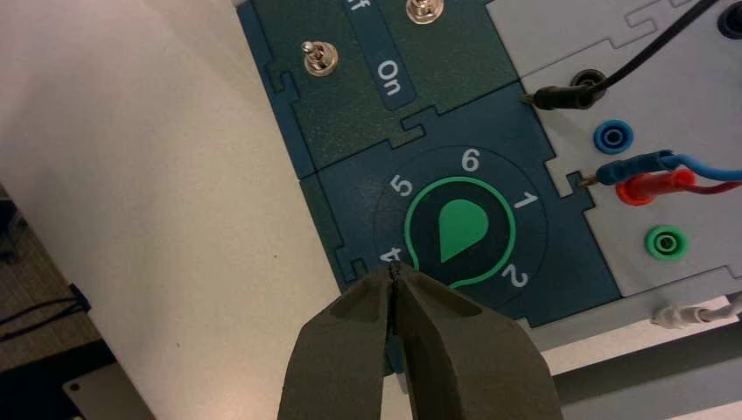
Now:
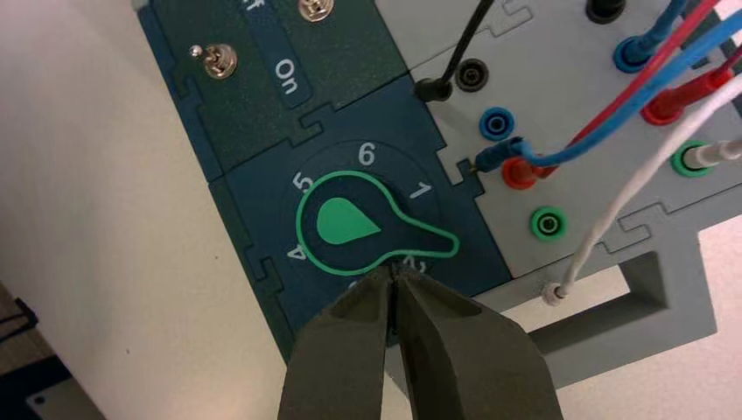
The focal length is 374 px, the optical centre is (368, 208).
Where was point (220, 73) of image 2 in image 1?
[321, 71]
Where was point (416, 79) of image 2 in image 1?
[529, 87]
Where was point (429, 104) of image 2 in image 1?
[539, 113]
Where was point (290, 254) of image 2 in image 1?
[382, 257]
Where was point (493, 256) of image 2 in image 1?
[601, 273]
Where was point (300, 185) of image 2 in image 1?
[398, 187]
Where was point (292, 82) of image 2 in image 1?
[395, 84]
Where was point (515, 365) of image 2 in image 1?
on the gripper
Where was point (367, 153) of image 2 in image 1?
[470, 159]
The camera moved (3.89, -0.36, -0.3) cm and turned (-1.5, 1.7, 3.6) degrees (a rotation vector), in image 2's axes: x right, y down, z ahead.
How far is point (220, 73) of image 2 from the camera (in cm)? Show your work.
Same point in image 1: (321, 71)
Lens distortion: small
Without the rotation = (321, 71) rotated by (1.5, -1.7, -3.6) degrees = (300, 63)
Shift in x = 300 − 220 = 80 px
Pixels from centre = 300 − 368 = -68 px
Depth = (focal length × move right − pixels from centre × move ahead) ÷ shift = (374 × 3.89 − (-68) × (-0.3)) ÷ 80 = (1454.86 − 20.4) ÷ 80 = 1434.46 ÷ 80 = 17.9 cm
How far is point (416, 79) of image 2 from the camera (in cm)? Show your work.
Same point in image 1: (529, 87)
Lens distortion: small
Without the rotation = (529, 87) rotated by (1.5, -1.7, -3.6) degrees = (509, 68)
Shift in x = 509 − 416 = 93 px
Pixels from centre = 509 − 368 = 141 px
Depth = (focal length × move right − pixels from centre × move ahead) ÷ shift = (374 × 3.89 − 141 × (-0.3)) ÷ 93 = (1454.86 − (-42.3)) ÷ 93 = 1497.16 ÷ 93 = 16.1 cm
